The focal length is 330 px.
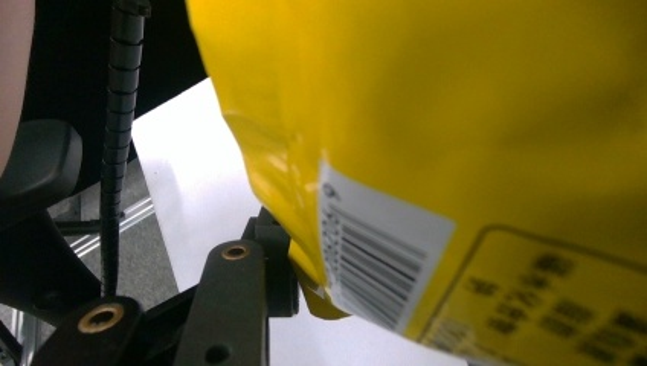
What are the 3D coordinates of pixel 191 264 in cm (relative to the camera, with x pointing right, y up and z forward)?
(-9.8, -6.1, 24.8)

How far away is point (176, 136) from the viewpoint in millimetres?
339

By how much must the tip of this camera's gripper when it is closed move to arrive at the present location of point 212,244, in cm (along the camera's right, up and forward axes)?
(-9.3, -4.1, 14.0)

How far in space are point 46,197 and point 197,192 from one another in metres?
0.104

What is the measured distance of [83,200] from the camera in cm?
129.4

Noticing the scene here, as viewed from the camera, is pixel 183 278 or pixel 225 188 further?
pixel 225 188

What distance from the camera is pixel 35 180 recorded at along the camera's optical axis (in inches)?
8.03

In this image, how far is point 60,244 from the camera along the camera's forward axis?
27.8cm

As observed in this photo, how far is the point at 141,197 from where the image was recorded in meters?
1.241

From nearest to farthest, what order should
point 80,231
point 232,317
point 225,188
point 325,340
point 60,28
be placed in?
1. point 232,317
2. point 325,340
3. point 225,188
4. point 60,28
5. point 80,231

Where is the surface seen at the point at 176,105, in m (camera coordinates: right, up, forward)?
(-0.164, 0.086, 0.371)

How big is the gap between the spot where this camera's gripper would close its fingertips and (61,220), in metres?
1.470

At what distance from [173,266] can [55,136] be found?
0.409 ft

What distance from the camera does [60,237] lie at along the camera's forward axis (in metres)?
0.278

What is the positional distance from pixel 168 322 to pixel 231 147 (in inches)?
9.72

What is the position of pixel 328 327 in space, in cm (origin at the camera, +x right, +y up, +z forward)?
(0.4, -8.7, 19.8)

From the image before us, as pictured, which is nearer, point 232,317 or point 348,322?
point 232,317

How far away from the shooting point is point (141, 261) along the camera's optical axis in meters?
1.079

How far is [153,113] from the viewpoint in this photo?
1.222 ft

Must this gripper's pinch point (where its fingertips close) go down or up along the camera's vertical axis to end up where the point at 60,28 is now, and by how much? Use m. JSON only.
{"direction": "up", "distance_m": 0.338}

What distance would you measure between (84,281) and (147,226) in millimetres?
934

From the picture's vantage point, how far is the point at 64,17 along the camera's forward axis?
0.699 metres

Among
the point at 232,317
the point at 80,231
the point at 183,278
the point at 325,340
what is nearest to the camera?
the point at 232,317

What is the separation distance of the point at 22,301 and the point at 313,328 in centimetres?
26.5

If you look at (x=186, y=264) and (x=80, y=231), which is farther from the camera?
(x=80, y=231)

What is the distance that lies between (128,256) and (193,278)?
1.039 metres

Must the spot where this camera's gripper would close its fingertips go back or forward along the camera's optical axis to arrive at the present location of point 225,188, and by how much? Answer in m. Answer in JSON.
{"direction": "forward", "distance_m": 0.171}
